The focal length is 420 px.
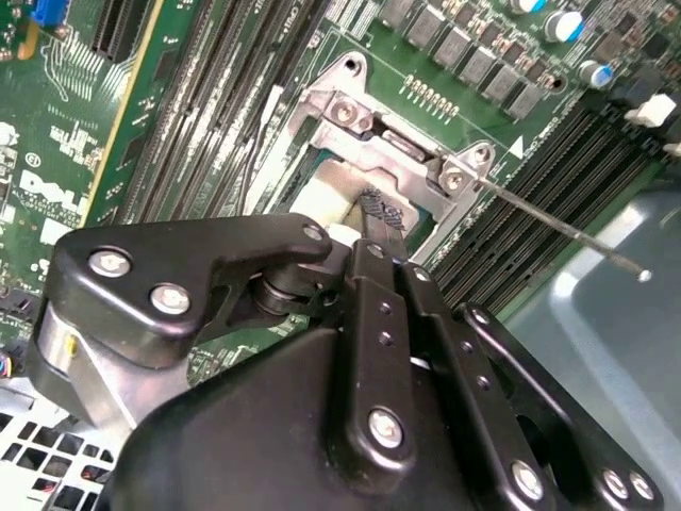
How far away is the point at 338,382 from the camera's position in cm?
7.2

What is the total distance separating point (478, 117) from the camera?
14.6cm

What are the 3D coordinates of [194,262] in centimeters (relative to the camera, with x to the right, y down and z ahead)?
(-2.7, 0.2, 8.0)

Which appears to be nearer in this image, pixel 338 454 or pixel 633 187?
pixel 338 454

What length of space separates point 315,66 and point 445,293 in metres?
0.105

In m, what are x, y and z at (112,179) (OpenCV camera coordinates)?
(-0.071, -0.023, 0.132)

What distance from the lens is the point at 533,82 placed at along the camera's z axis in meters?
0.140

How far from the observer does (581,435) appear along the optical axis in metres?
0.088

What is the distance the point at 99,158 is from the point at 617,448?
0.178 metres

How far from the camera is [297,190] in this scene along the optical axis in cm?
15.3

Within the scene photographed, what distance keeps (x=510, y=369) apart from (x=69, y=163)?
0.162m

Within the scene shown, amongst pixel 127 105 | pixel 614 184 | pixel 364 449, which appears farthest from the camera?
pixel 614 184

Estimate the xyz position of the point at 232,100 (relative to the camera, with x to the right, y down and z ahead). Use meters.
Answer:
(-0.035, -0.051, 0.140)

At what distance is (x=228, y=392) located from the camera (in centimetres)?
6.4

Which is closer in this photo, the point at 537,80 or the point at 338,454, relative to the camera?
the point at 338,454

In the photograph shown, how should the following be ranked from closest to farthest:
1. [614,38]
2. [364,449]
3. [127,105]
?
[364,449] → [127,105] → [614,38]

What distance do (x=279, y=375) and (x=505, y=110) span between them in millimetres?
119

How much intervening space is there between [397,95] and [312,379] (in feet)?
0.340

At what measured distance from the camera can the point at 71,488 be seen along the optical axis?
224mm

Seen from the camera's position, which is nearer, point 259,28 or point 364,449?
point 364,449

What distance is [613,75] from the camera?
0.137 metres

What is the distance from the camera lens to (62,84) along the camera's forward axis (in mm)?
139
